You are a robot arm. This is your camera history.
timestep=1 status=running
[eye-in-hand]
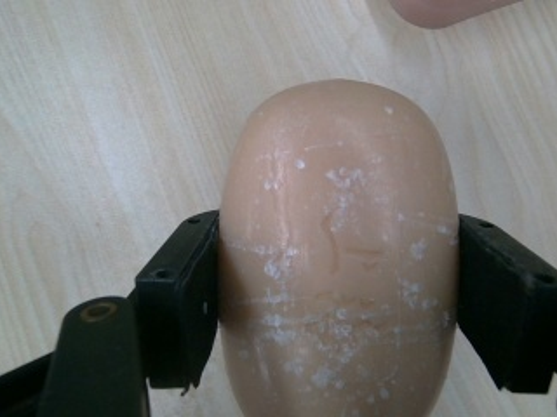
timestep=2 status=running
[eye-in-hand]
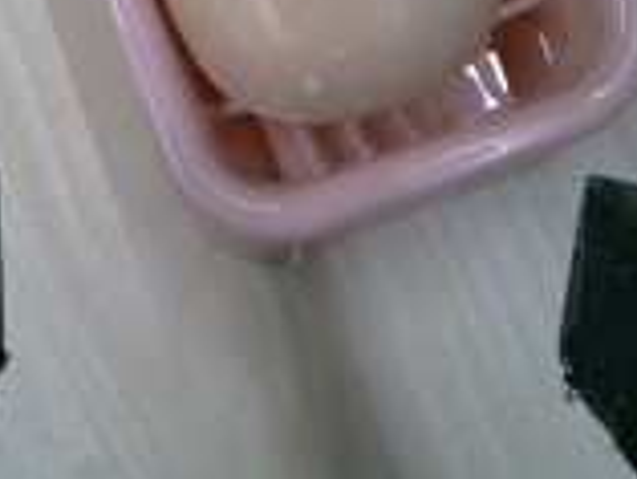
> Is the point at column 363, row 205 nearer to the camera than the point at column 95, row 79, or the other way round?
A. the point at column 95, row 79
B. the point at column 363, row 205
B
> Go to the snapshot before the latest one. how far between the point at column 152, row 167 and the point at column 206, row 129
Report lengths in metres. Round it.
0.03 m
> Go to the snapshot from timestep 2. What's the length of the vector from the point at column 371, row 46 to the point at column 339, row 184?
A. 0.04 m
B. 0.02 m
B
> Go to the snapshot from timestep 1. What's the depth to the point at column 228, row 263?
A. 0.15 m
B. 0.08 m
B
